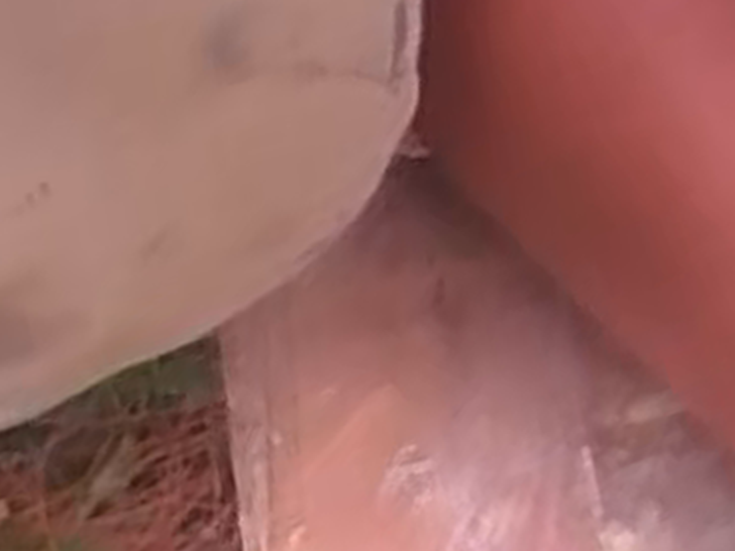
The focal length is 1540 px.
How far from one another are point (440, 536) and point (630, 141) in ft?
0.322

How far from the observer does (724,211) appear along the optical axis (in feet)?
1.030

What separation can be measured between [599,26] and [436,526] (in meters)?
0.119

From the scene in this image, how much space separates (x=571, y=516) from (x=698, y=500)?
2.9 cm

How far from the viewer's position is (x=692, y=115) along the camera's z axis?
33.0 cm

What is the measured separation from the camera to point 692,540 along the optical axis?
0.337 meters

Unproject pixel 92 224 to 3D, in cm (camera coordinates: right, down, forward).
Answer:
(-3.6, -0.7, 20.9)

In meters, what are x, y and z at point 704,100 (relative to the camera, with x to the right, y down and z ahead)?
(0.074, -0.039, 0.332)

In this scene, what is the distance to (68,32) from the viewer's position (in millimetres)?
189

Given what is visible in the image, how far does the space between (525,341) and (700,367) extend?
0.082m

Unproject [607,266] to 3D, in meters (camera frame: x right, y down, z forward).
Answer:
(0.051, -0.002, 0.326)

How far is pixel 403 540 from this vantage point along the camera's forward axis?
1.148ft

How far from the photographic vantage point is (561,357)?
14.96 inches

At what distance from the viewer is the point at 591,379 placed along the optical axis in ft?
1.226

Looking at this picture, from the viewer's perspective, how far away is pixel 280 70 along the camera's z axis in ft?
0.667

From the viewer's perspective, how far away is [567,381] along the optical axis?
374mm

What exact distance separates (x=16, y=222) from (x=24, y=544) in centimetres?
35.6
